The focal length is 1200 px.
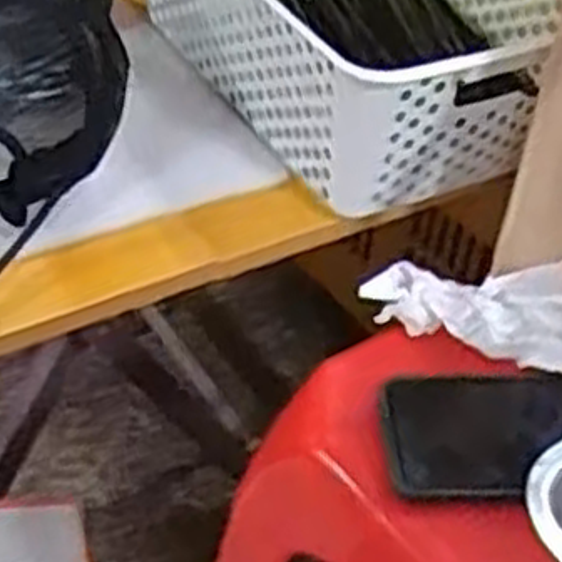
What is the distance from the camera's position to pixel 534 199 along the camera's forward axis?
2.248 ft

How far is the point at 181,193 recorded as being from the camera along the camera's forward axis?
731mm

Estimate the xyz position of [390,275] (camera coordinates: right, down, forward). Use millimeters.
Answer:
(62, -3, 678)

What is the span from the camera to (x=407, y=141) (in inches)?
26.87

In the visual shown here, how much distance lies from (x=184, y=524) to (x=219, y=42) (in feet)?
1.79

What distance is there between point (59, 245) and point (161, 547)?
512mm

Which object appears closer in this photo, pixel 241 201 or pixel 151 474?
pixel 241 201

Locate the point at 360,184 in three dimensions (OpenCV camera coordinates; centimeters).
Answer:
(4.6, -5.6, 70.2)

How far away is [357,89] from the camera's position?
0.66 meters

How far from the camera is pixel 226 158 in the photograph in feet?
2.48

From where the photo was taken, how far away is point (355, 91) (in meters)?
0.66

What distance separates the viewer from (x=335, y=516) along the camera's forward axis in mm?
680

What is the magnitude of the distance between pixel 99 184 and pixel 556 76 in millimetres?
267

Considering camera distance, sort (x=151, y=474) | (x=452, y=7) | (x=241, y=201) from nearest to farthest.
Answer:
(x=241, y=201), (x=452, y=7), (x=151, y=474)

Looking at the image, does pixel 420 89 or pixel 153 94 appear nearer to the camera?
pixel 420 89

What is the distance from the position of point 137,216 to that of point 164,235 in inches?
0.87

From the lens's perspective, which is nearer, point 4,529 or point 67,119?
point 67,119

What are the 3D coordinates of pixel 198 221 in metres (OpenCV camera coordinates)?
(-0.049, -0.035, 0.716)

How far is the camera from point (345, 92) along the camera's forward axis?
666 millimetres

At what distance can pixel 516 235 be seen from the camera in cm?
70.6

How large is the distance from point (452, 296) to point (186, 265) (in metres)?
0.16

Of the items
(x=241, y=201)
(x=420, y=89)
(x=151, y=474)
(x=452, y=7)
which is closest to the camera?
(x=420, y=89)

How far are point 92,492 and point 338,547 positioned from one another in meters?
0.53
